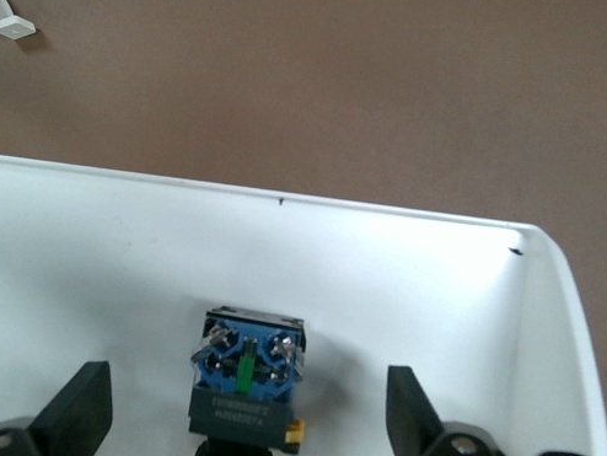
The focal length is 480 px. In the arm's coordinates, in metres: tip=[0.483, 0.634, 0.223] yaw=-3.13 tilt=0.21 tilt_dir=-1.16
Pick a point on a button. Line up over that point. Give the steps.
Button: pixel (247, 377)
Spot straight below the gripper: (255, 371)
Error right in the image: about -0.002 m
Error up in the image: about -0.002 m
Image right, in the arm's axes = (cos(yaw), sin(yaw)) = (cos(-3.13), sin(-3.13)) = (-1.000, -0.012)
Image up, in the arm's axes = (-sin(yaw), cos(yaw)) = (0.012, -1.000)
Move = error right * image right + error up * image up = -0.002 * (-1.000, -0.012) + (-0.002) * (0.012, -1.000) = (0.002, 0.002) m
New position = tip + move = (0.483, 0.634) + (0.002, 0.002) = (0.485, 0.636) m
Length of the move = sqrt(0.002^2 + 0.002^2) = 0.003 m
Lined up already (within 0.02 m)? 0.003 < 0.02, so yes
